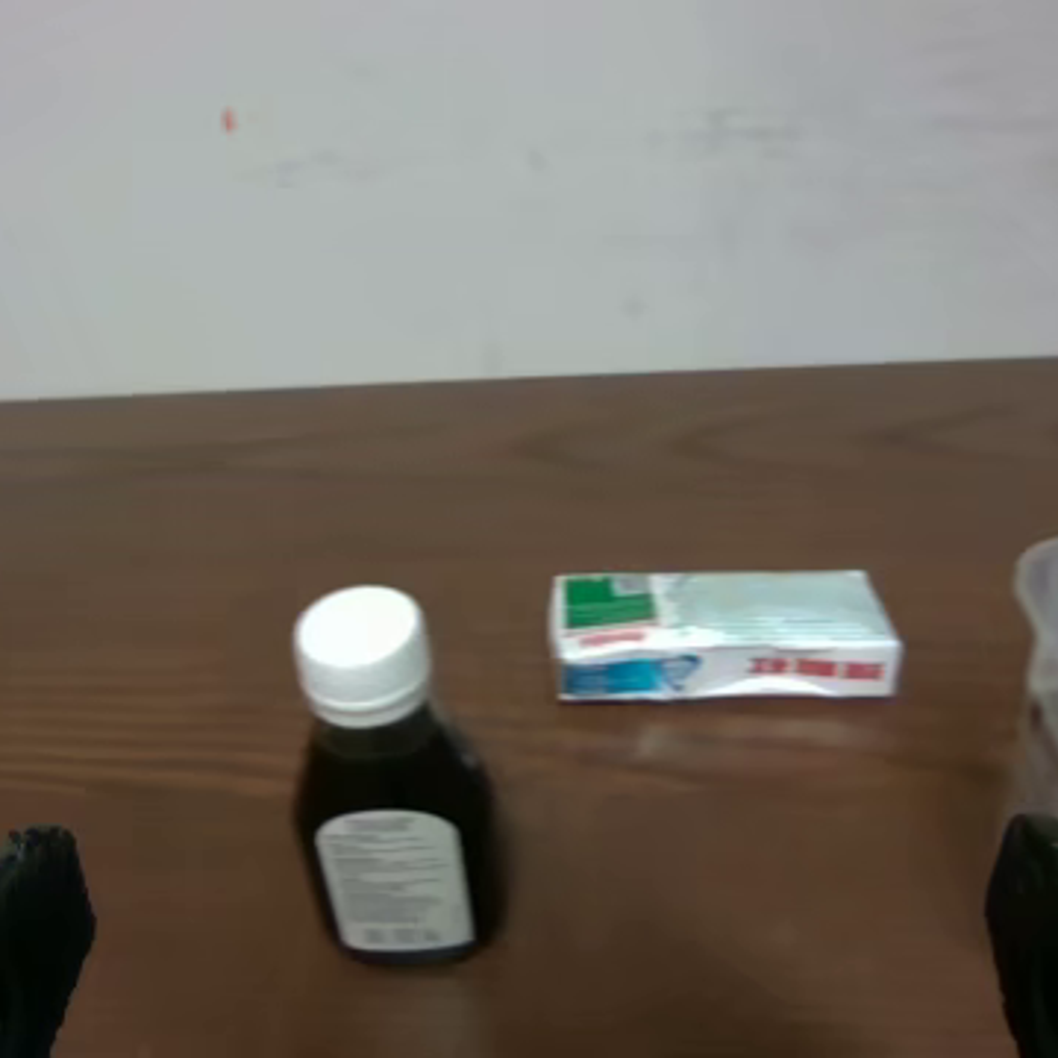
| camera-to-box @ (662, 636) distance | 34 centimetres |
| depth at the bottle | 23 centimetres |
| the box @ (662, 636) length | 12 centimetres |
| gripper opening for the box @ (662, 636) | 5 centimetres |
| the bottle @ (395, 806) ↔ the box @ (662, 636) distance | 14 centimetres |
